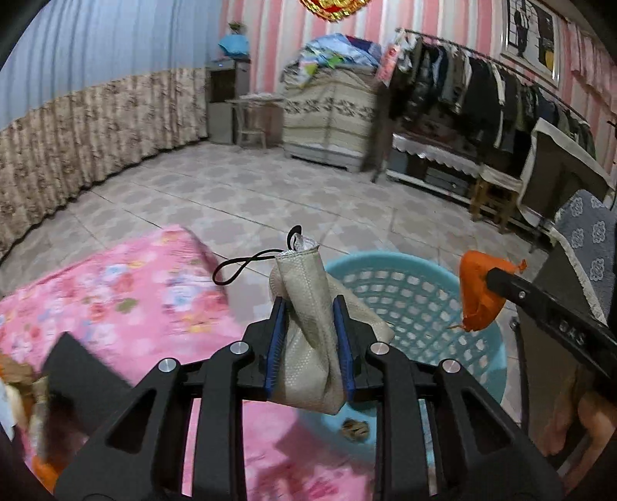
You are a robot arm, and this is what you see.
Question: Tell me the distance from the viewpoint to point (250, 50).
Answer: About 196 centimeters

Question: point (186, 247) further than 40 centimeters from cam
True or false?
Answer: False

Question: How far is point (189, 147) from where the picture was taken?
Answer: About 236 centimeters

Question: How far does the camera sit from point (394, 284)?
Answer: About 31 centimeters

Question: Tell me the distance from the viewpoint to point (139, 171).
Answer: About 177 centimeters

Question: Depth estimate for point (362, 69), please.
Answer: About 139 centimeters

